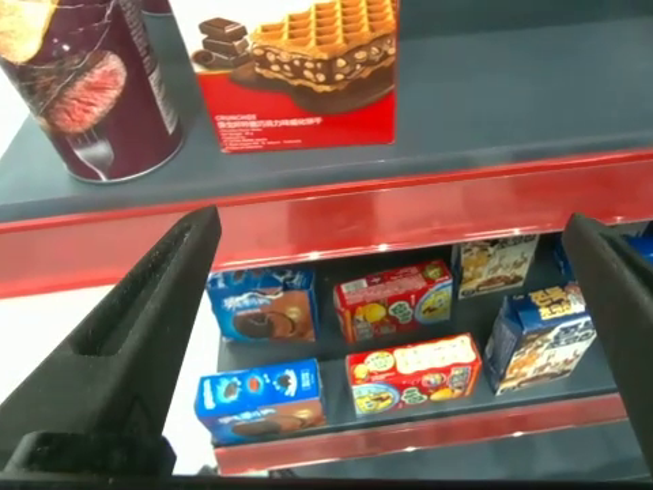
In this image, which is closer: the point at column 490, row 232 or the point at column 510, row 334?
the point at column 490, row 232
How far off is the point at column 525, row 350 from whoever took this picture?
about 44.8 cm
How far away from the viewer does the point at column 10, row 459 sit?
about 6.5 cm
